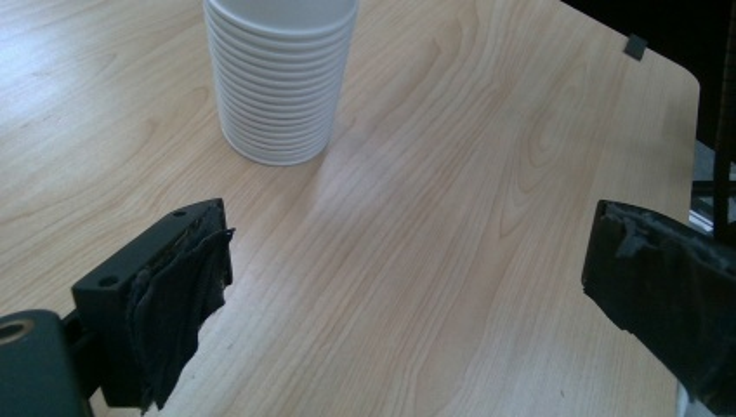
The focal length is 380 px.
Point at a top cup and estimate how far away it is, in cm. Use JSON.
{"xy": [282, 19], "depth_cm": 15.5}
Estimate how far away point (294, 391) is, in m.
0.17
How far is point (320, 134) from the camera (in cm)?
23.2
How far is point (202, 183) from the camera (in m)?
0.22
